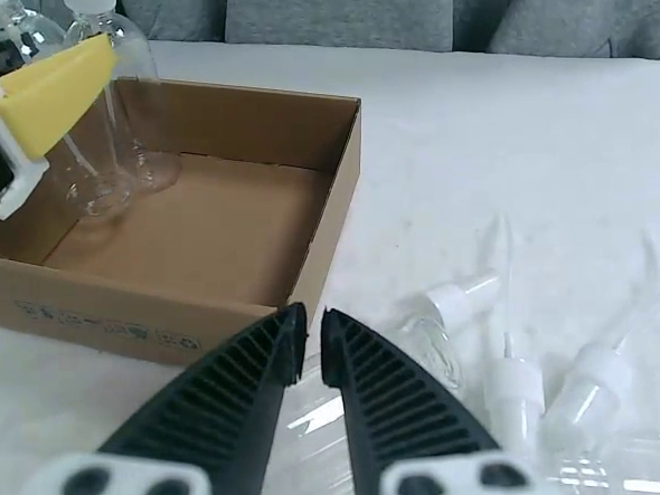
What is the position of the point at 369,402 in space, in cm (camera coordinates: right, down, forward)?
(0.8, 3.0, 9.8)

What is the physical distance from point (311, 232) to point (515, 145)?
0.156 meters

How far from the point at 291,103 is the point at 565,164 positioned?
17.7cm

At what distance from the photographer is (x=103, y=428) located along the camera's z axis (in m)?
0.207

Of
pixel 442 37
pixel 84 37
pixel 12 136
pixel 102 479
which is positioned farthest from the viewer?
pixel 442 37

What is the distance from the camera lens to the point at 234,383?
0.101m

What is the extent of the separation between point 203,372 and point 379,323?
0.476 ft

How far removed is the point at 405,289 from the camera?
25.3cm

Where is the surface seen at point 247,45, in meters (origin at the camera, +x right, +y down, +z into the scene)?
(-0.071, -0.175, 0.438)

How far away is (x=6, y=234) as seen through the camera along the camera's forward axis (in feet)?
0.807

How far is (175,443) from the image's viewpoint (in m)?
0.084

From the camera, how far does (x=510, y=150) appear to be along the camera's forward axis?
33.2cm

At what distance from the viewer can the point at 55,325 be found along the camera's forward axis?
22.3cm

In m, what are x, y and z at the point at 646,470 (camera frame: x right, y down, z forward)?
(0.122, 0.086, 0.193)

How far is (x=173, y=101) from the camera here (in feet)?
0.987

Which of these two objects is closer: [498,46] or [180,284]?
[180,284]

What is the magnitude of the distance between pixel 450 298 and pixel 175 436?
168 millimetres

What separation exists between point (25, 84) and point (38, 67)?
0.054 ft

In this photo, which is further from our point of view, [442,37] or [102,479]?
[442,37]

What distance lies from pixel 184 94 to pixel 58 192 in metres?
0.088

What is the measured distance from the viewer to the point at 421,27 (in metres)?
0.415

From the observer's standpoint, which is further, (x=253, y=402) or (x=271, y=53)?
(x=271, y=53)

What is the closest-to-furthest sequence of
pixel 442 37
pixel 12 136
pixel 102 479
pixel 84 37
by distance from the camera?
pixel 102 479 → pixel 12 136 → pixel 84 37 → pixel 442 37
